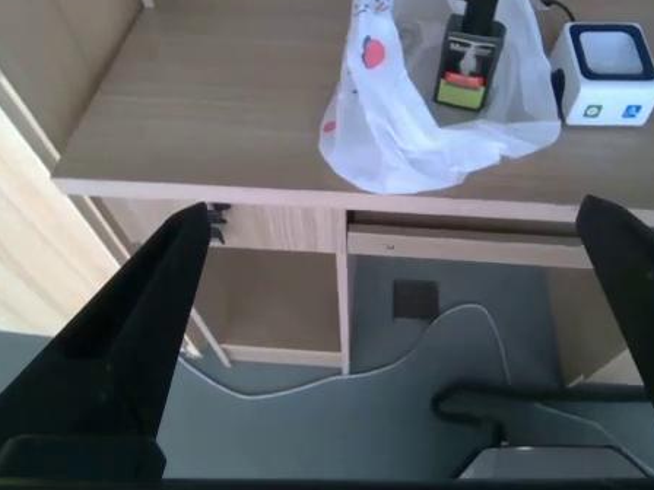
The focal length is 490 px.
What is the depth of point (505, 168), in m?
0.54
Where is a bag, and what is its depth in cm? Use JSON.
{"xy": [391, 126], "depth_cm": 44.2}
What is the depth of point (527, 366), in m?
1.14
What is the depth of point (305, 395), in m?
1.11
